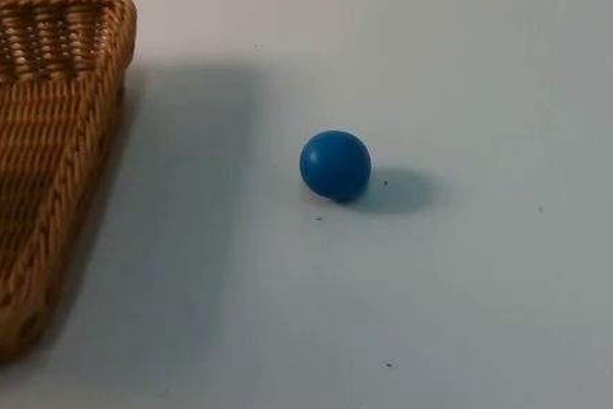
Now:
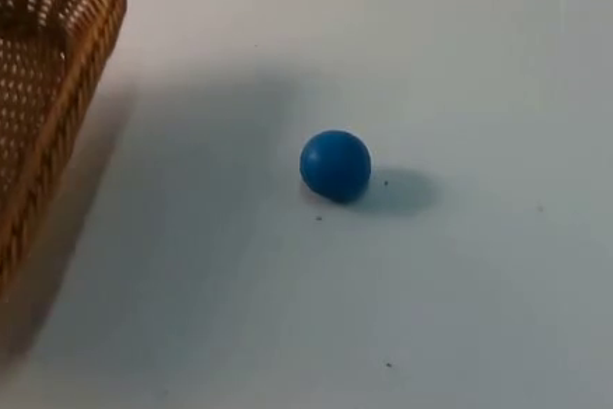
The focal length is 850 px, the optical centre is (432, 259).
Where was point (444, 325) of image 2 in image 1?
[443, 326]
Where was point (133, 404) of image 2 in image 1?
[132, 404]
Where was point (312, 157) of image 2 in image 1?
[312, 158]
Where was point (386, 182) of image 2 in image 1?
[386, 182]
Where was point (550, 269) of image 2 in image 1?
[550, 269]
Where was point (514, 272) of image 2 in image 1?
[513, 272]
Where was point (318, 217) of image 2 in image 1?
[317, 217]
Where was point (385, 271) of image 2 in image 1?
[384, 271]
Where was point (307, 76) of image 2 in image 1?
[306, 76]
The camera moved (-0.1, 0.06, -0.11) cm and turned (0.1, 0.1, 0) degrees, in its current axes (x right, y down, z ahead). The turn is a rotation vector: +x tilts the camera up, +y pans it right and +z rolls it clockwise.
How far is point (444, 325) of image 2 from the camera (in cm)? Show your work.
In image 1: (443, 326)
Lens distortion: small
Without the rotation = (443, 326) rotated by (-0.1, -0.1, 0) degrees = (442, 327)
Parallax in x = 442 - 444 = -2 px, too small to triangulate
Estimated depth ≈ 46.4 cm
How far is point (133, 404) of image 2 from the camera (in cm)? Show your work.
In image 1: (132, 404)
Lens distortion: small
Without the rotation = (132, 404) rotated by (-0.1, -0.1, 0) degrees = (130, 406)
Parallax in x = 130 - 133 = -3 px, too small to triangulate
Estimated depth ≈ 44.1 cm
